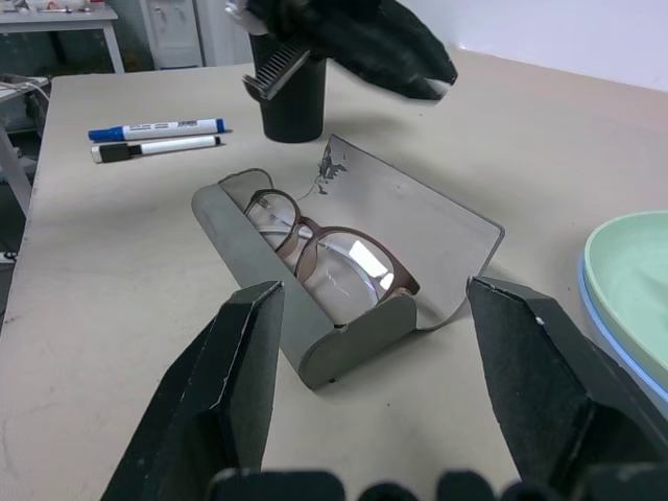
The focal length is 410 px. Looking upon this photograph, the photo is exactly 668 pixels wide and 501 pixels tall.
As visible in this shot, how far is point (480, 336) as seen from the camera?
0.314ft

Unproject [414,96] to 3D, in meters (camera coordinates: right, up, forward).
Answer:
(0.043, 0.077, 0.204)

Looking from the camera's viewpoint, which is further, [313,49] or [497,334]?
[313,49]

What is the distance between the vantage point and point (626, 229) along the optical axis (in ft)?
0.72

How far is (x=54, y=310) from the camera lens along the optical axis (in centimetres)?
20.7

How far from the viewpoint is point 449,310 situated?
0.634ft

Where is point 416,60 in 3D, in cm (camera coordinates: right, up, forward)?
(4.3, 9.2, 19.7)

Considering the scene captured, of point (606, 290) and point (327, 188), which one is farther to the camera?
point (327, 188)

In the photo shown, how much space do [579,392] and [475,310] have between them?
40mm

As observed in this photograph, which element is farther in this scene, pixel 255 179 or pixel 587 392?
pixel 255 179

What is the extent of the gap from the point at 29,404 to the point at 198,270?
0.325 ft

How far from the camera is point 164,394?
63mm

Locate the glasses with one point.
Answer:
(328, 245)

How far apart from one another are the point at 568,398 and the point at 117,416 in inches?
6.21

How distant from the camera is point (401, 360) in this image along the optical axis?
180mm

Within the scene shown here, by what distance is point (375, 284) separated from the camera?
197 millimetres

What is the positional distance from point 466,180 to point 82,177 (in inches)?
12.48

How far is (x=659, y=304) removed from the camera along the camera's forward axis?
20.2cm
